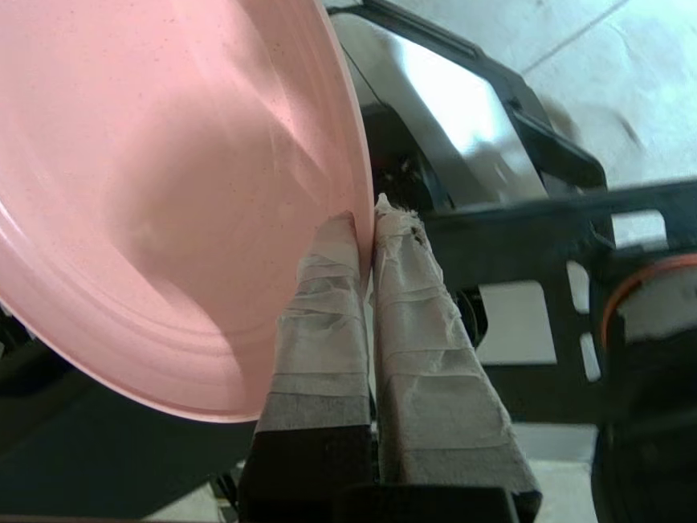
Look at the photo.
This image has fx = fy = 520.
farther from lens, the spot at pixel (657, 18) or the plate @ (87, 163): The spot at pixel (657, 18)
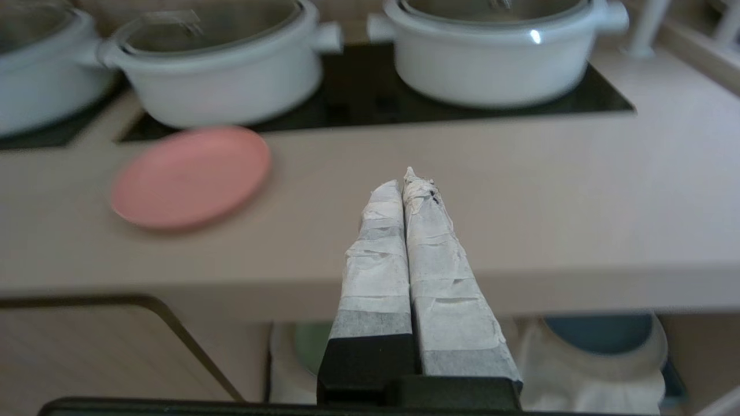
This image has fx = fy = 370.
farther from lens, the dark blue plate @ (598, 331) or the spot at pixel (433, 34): The dark blue plate @ (598, 331)
